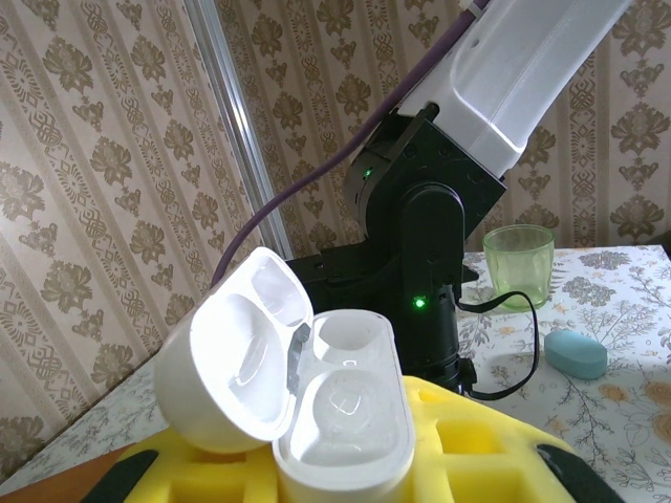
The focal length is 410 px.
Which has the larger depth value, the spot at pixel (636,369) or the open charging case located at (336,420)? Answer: The spot at pixel (636,369) is deeper.
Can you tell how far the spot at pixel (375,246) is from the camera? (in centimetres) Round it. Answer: Estimated at 21 centimetres.
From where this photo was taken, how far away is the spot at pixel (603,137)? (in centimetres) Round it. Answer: It's roughly 60 centimetres from the lens.
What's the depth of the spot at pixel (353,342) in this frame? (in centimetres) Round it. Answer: 9 centimetres.
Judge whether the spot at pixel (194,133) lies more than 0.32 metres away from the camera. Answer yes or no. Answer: yes
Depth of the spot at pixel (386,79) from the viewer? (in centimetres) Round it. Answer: It's roughly 69 centimetres from the lens.
